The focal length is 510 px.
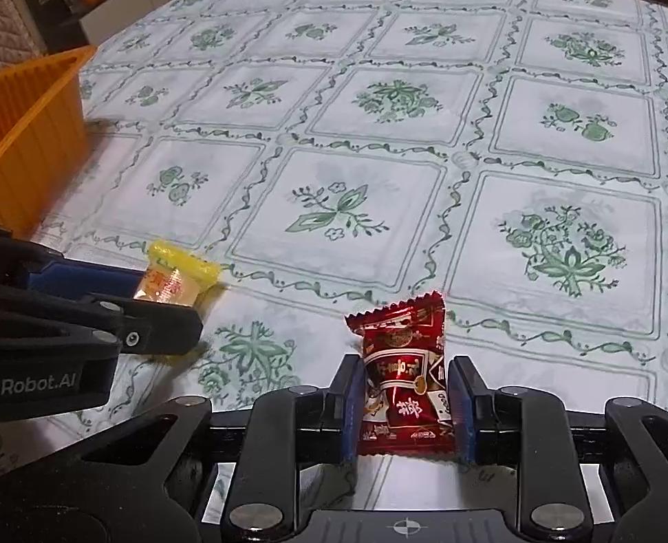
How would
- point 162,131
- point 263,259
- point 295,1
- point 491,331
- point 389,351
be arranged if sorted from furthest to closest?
1. point 295,1
2. point 162,131
3. point 263,259
4. point 491,331
5. point 389,351

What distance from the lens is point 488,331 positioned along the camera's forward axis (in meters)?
0.18

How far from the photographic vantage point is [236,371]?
0.631 ft

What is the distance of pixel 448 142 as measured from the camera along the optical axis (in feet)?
0.80

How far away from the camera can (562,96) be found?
252 mm

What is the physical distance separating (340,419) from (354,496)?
0.227 ft

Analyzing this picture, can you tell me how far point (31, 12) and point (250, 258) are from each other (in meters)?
2.37

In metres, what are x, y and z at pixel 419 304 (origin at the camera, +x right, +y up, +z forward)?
(0.025, -0.010, 0.151)

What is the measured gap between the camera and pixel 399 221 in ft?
0.72

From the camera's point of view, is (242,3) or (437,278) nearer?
(437,278)

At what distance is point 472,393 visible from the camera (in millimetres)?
106

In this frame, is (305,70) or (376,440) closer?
(376,440)

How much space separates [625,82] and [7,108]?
0.45 metres

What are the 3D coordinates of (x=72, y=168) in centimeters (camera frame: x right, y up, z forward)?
(-17.9, 6.6, 31.2)

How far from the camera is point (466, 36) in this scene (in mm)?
313

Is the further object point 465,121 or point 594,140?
point 465,121

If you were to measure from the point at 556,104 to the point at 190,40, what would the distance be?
0.32 metres

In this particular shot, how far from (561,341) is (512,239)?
51 millimetres

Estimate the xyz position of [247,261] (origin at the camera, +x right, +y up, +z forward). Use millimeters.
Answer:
(-39, 4, 227)

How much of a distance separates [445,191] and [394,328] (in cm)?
9.8

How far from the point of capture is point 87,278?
18.9 centimetres

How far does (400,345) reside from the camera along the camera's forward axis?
147mm

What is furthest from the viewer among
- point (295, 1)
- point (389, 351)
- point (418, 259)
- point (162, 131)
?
point (295, 1)
